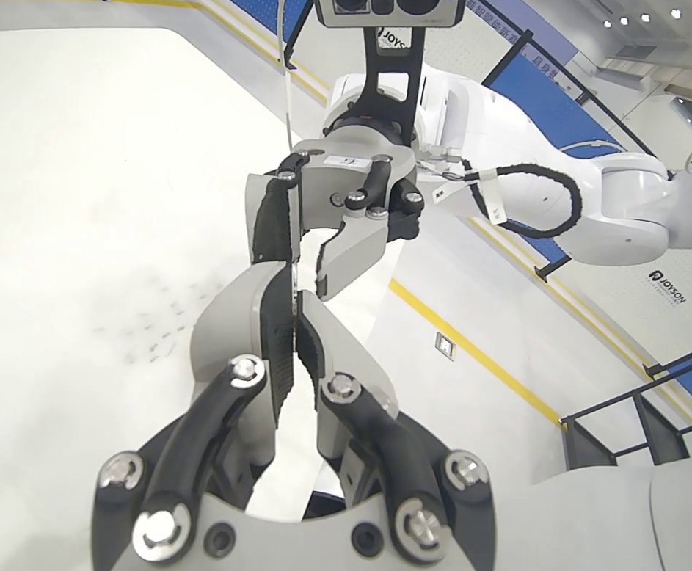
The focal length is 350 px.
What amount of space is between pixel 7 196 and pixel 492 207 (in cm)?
38.6

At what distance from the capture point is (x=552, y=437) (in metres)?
1.986

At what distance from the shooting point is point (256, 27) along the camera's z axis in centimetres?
291.0

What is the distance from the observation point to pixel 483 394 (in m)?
1.815

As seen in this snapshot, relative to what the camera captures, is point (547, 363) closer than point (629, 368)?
Yes

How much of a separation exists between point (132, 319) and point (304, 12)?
337.3 cm

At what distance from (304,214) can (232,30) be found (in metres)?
3.465

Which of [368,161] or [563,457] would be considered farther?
[563,457]

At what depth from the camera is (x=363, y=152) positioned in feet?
0.669

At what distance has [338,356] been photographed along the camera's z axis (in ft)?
0.330

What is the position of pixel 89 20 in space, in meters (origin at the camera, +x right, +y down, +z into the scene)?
(-1.411, -1.483, 1.742)

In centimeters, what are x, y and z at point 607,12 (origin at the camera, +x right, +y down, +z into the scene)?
(326.3, -340.0, 448.2)

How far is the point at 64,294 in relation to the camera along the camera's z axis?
24.5cm

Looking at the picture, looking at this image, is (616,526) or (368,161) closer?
(368,161)

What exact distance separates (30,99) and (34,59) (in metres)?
0.085

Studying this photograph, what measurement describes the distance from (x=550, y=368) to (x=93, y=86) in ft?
9.227

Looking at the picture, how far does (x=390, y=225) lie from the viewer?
19.7 centimetres

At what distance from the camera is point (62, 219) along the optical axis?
0.280m

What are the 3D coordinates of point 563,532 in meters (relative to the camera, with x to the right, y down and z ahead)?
(0.176, 0.198, 0.282)

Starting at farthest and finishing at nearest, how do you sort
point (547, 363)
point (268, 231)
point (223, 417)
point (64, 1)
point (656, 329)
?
point (656, 329) > point (547, 363) > point (64, 1) > point (268, 231) > point (223, 417)

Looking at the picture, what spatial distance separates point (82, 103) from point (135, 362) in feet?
1.094

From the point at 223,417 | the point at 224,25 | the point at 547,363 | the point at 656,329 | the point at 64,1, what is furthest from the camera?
the point at 656,329

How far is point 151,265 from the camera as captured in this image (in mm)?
311
